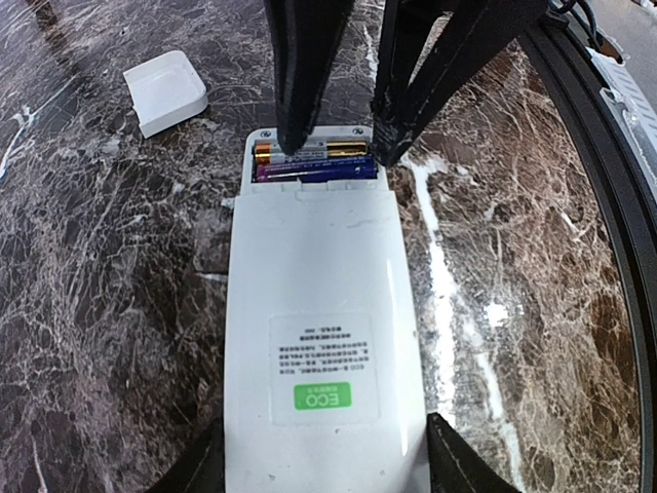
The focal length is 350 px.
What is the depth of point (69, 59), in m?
0.191
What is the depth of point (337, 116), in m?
0.155
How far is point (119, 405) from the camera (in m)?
0.098
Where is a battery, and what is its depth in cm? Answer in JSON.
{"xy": [268, 153], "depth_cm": 12.6}
